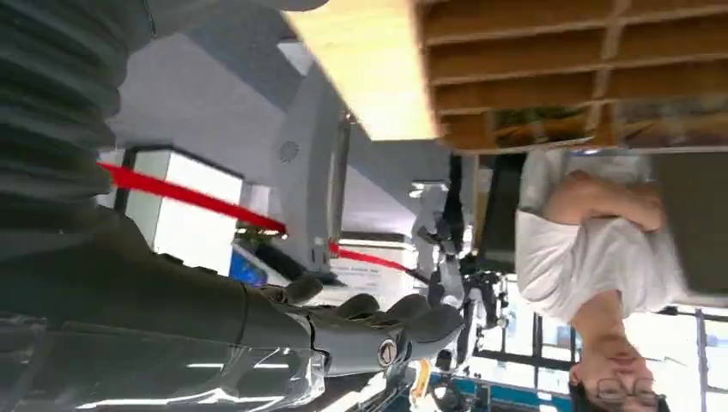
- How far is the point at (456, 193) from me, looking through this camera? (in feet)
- Around 7.4 ft
